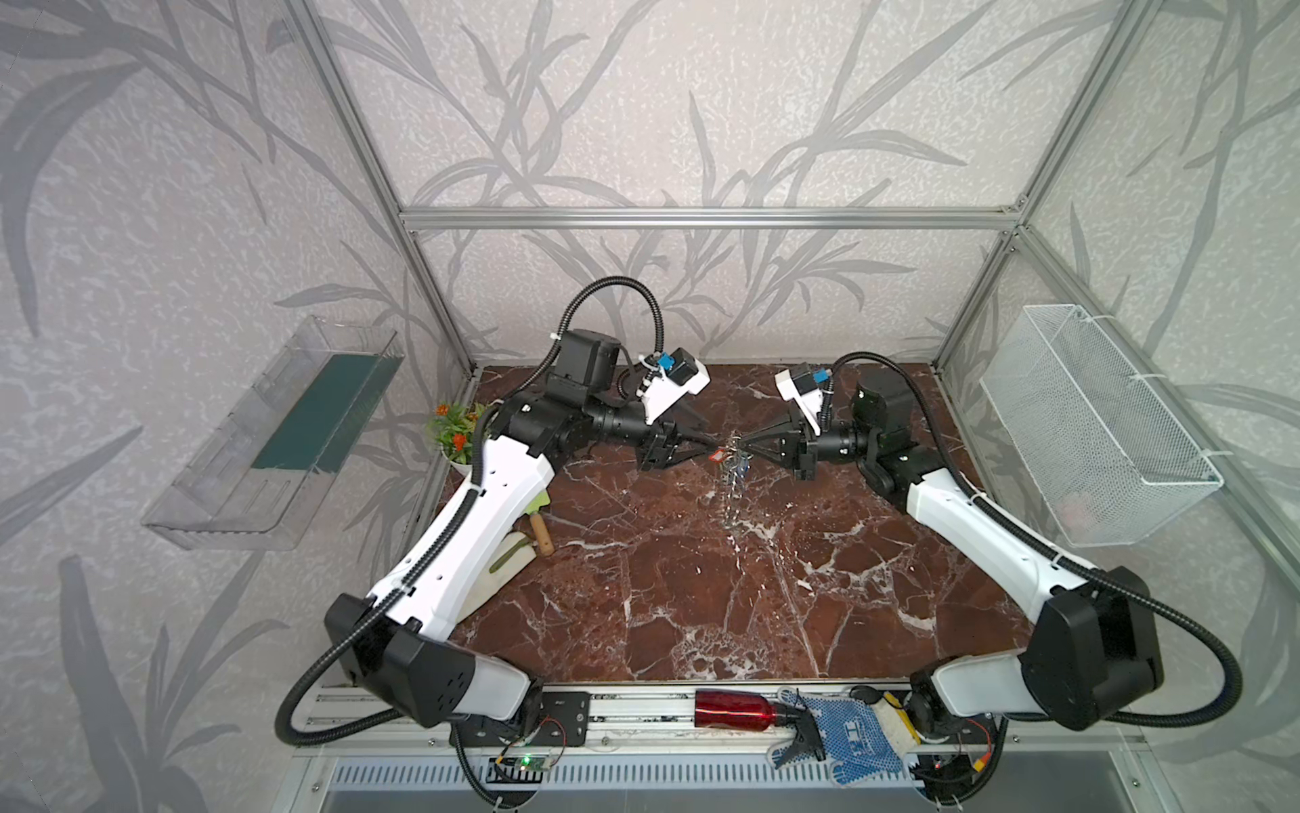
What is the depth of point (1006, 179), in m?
0.938
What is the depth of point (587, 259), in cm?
106.0
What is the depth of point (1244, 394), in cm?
60.7
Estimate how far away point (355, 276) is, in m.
0.877
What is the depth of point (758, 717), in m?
0.719
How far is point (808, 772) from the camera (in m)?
0.713
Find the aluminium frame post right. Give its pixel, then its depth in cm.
(1131, 17), 72.4 cm
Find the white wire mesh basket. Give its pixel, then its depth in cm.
(1106, 473), 78.0 cm
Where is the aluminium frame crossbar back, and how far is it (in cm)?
(962, 218), 97.7 cm
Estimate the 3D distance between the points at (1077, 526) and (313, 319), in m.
1.200
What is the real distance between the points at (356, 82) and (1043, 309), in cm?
117.7
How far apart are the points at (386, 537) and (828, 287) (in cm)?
105.1
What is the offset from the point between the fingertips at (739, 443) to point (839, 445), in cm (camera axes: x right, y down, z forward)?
13.0, 0.0, -4.0
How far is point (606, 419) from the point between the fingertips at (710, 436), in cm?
15.1
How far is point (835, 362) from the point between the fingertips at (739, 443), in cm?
17.1
